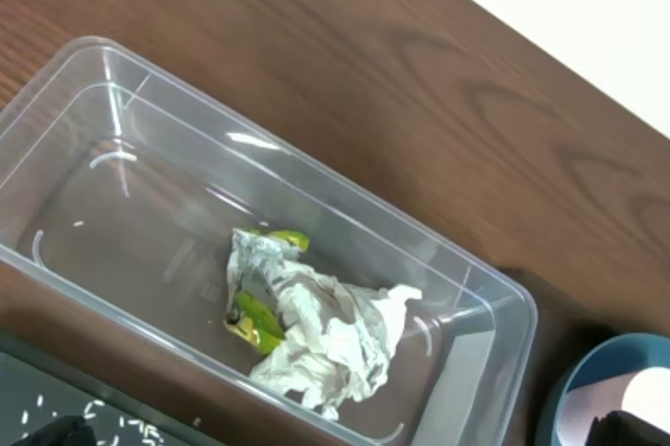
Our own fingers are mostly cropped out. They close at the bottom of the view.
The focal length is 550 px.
What's the forward offset of the light-blue cup from the fingertips along the tool axis in metres?
0.290
what's the side-to-side gap from the fingers to the light-blue cup
(Unit: metres) Use signs: + is right.
0.235
